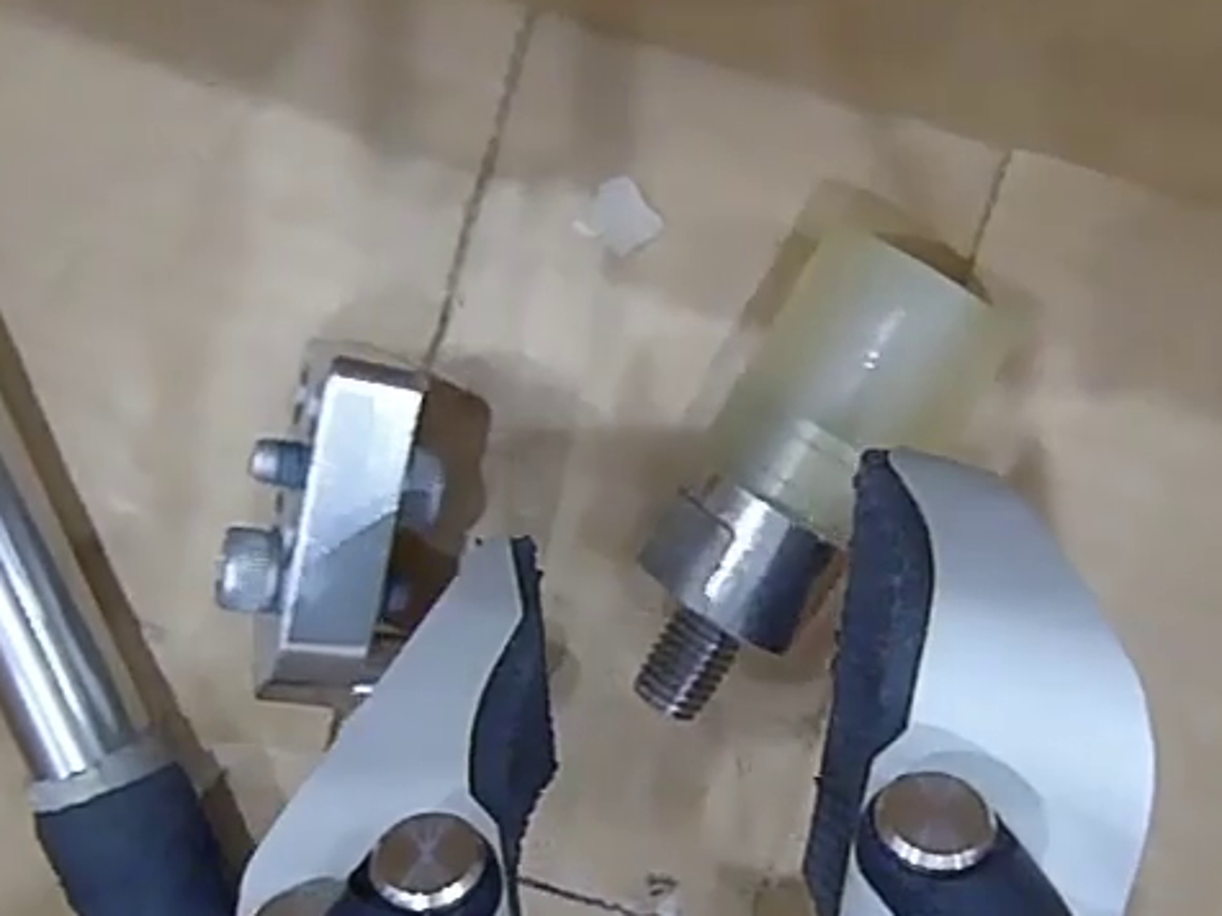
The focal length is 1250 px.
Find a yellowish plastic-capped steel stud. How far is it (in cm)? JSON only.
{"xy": [834, 382], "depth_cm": 13.8}
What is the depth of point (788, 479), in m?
0.141
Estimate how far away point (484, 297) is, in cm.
15.2
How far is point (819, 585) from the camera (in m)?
0.147
